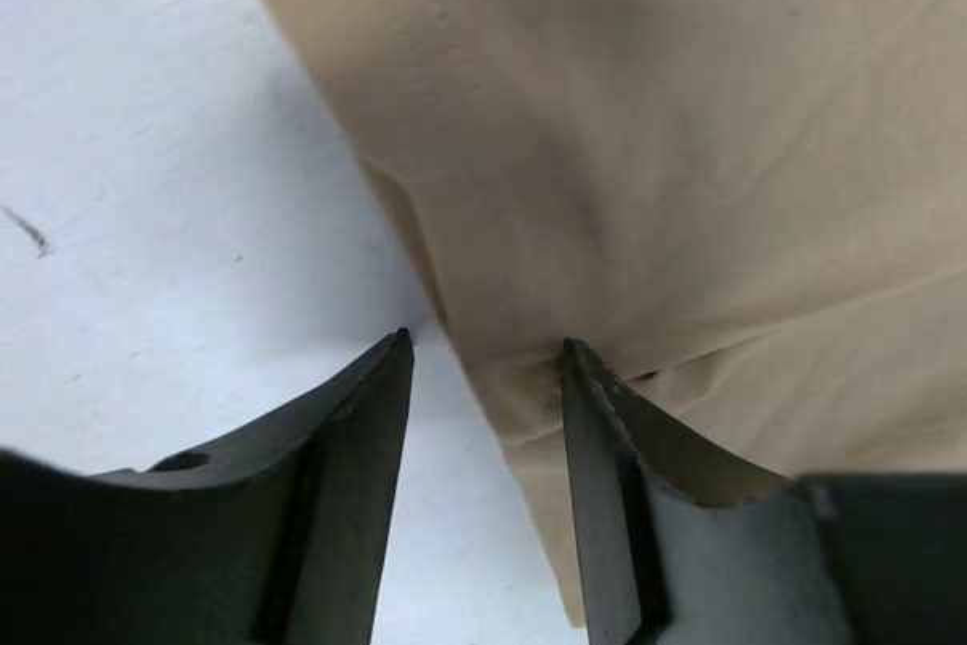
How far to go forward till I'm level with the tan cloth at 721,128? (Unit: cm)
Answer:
2.8
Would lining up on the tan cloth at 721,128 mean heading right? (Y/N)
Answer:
Y.
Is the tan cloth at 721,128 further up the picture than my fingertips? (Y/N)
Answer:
Y.
